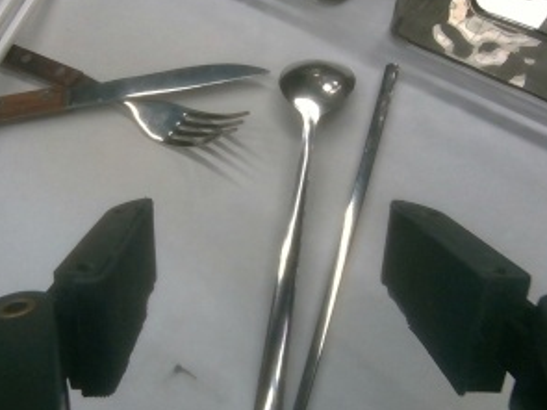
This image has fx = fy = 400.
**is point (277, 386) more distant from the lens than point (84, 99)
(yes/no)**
No

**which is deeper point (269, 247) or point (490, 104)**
Point (490, 104)

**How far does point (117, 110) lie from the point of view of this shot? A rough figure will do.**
207 millimetres

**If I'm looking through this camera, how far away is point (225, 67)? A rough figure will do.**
207 millimetres

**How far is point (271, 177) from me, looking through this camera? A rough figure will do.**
187 millimetres

